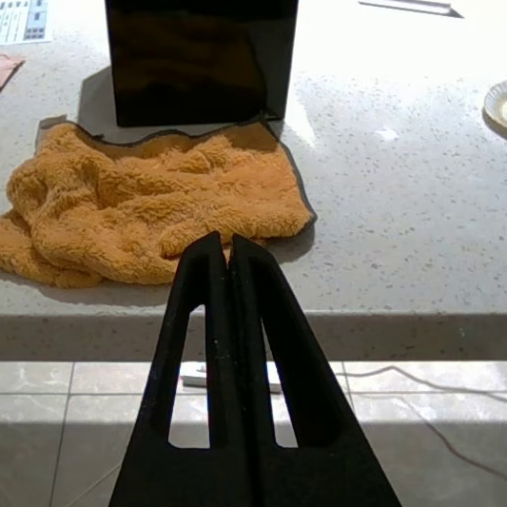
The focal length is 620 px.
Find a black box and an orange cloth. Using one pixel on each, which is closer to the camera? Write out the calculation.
Black box: pixel (200, 29), depth ≈ 43.8 cm
Orange cloth: pixel (144, 209), depth ≈ 35.7 cm
Depths: 35.7 < 43.8
Answer: orange cloth
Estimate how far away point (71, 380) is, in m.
1.542
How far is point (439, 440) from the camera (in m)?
1.345
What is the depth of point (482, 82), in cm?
53.2
